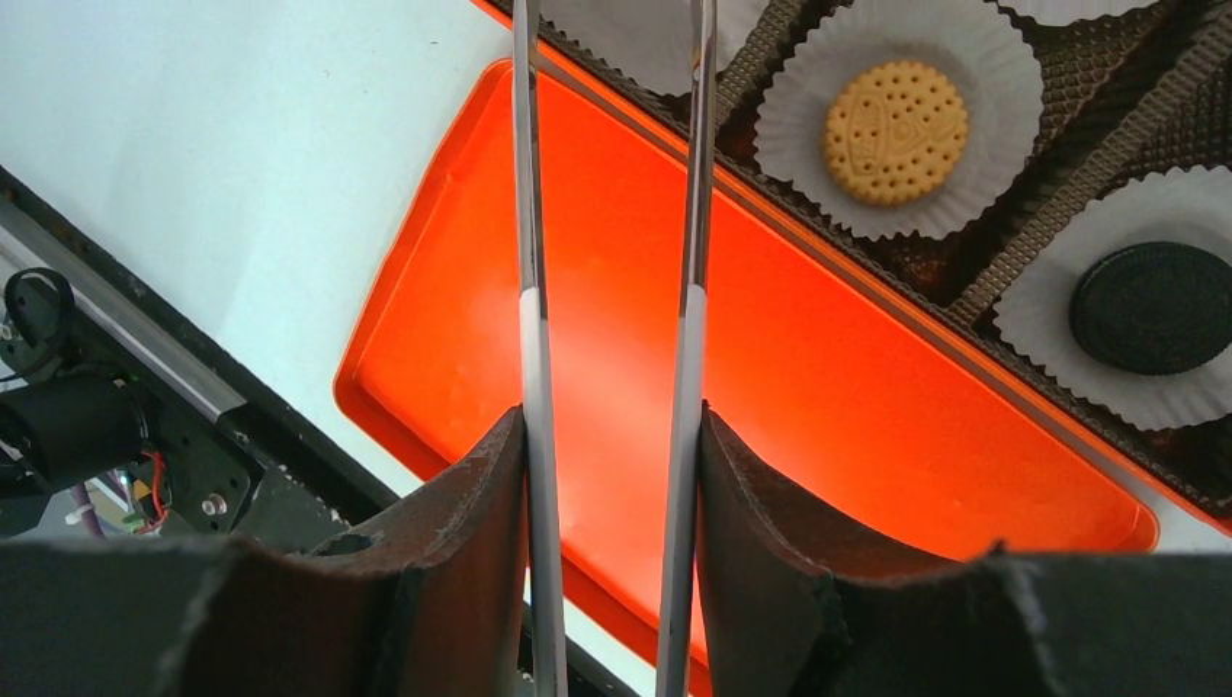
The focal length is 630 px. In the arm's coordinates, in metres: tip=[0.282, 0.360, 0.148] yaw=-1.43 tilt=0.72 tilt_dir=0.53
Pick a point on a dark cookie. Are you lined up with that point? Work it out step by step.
Dark cookie: at (1151, 305)
Where the gripper would land if lowered vertically: (711, 319)
Error right in the image ≈ 0.152 m
Error up in the image ≈ 0.017 m
Image right, in the arm's axes = (cos(yaw), sin(yaw)) = (cos(-1.43), sin(-1.43)) = (0.140, -0.990)
Image up, in the arm's axes = (-sin(yaw), cos(yaw)) = (0.990, 0.140)
Move = error right × image right + error up × image up = 0.152 × (0.140, -0.990) + 0.017 × (0.990, 0.140) = (0.038, -0.148) m
Goal = tip + move = (0.282, 0.360) + (0.038, -0.148) = (0.320, 0.212) m
Length of the move = √(0.038² + (-0.148)²) = 0.153 m
Lined up (within 0.02 m)? 0.153 ≥ 0.02, so no
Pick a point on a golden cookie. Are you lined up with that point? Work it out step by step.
Golden cookie: at (895, 131)
Where the gripper would land if lowered vertically: (711, 319)
Error right in the image ≈ 0.066 m
Error up in the image ≈ 0.074 m
Image right, in the arm's axes = (cos(yaw), sin(yaw)) = (cos(-1.43), sin(-1.43)) = (0.140, -0.990)
Image up, in the arm's axes = (-sin(yaw), cos(yaw)) = (0.990, 0.140)
Move = error right × image right + error up × image up = 0.066 × (0.140, -0.990) + 0.074 × (0.990, 0.140) = (0.082, -0.055) m
Goal = tip + move = (0.282, 0.360) + (0.082, -0.055) = (0.364, 0.305) m
Length of the move = √(0.082² + (-0.055)²) = 0.099 m
Lined up (within 0.02 m)? 0.099 ≥ 0.02, so no
